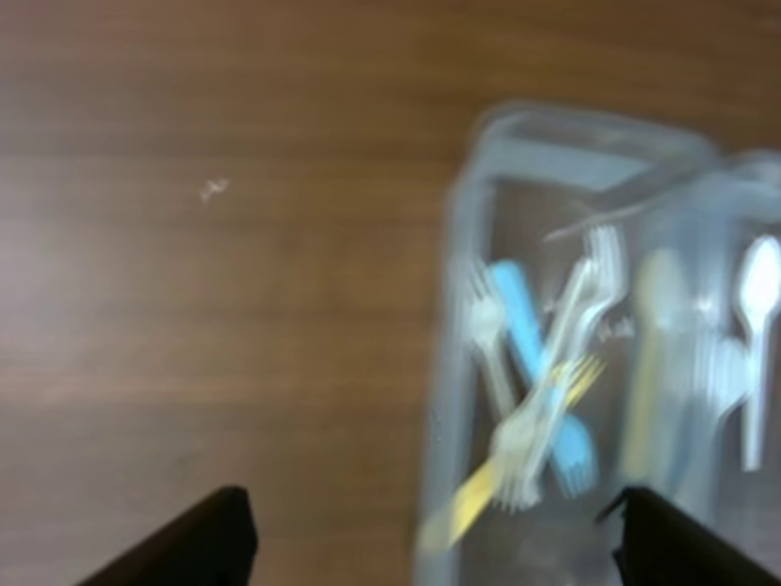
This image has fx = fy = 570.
1. The white spoon at (762, 283) is how far from the camera in millimeters? Leave out the unit.
402
2. teleop check: sideways distance from claw to the white spoon at (762, 283) in millimeters?
231 right
